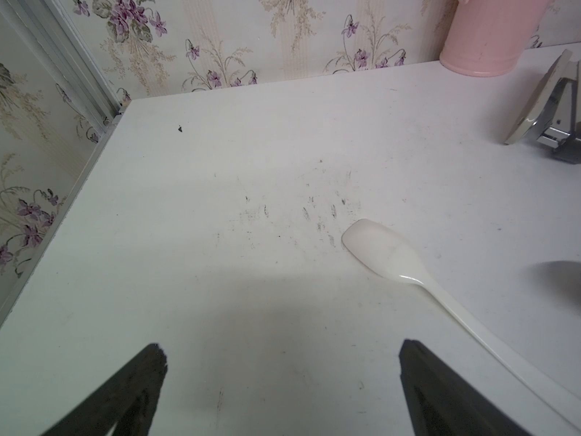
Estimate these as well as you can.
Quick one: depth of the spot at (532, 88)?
29.6 cm
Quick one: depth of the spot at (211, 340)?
17.1 cm
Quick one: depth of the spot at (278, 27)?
34.8 cm
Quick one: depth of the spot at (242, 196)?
24.5 cm
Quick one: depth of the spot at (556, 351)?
15.1 cm
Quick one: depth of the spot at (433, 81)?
32.7 cm
